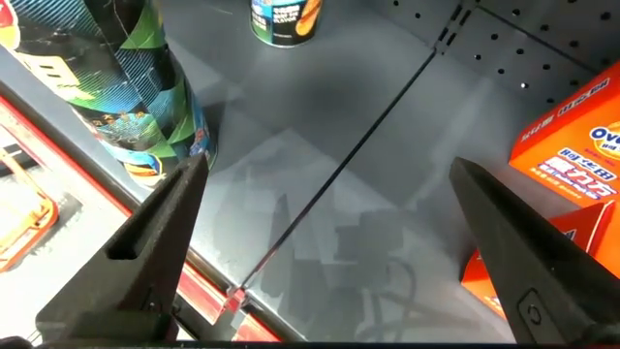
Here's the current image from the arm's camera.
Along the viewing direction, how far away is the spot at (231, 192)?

Roughly 0.23 m from the viewpoint.

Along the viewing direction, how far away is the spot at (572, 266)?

Roughly 0.07 m from the viewpoint.

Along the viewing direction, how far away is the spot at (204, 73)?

Roughly 0.28 m from the viewpoint.

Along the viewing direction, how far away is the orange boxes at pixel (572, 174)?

Roughly 0.24 m from the viewpoint.

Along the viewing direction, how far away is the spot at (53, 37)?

Roughly 0.10 m from the viewpoint.

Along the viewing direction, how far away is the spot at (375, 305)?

Roughly 0.21 m from the viewpoint.

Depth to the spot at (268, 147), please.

About 0.25 m.

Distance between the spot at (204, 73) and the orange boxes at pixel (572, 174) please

I'd say 0.31 m.

